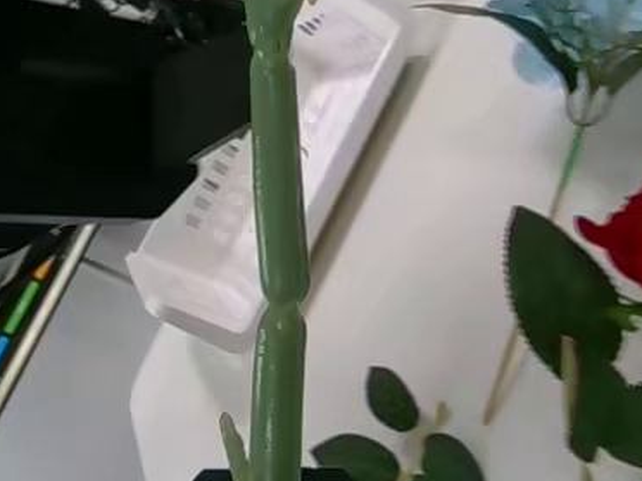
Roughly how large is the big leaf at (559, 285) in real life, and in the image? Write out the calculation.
True span ≈ 5.7 cm
Opposite edges: (532, 211), (582, 347)
Span in pixels = √((582 - 532)² + (347 - 211)²) = 145 px
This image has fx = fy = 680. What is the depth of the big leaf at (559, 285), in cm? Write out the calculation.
Distance = focal length × true span / span in pixels = 680 × 5.7 / 145 = 26.7 cm
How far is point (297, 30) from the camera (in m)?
0.814
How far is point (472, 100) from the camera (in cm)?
53.0
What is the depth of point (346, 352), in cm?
51.1
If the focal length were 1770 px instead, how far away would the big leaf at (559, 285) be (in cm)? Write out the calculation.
Distance = focal length × true span / span in pixels = 1770 × 5.7 / 145 = 69.6 cm
